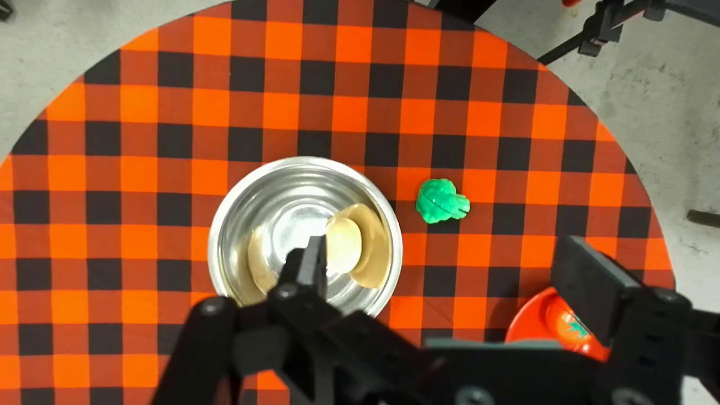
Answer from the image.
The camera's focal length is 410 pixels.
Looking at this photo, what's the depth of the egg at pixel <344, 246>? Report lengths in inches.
18.4 in
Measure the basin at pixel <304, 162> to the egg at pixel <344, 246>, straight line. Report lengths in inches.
4.2 in
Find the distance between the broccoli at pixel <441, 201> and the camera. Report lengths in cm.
47.3 cm
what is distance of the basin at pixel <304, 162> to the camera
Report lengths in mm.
430 mm
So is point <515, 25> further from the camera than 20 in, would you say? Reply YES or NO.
YES
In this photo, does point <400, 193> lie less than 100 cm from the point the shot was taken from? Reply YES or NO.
YES
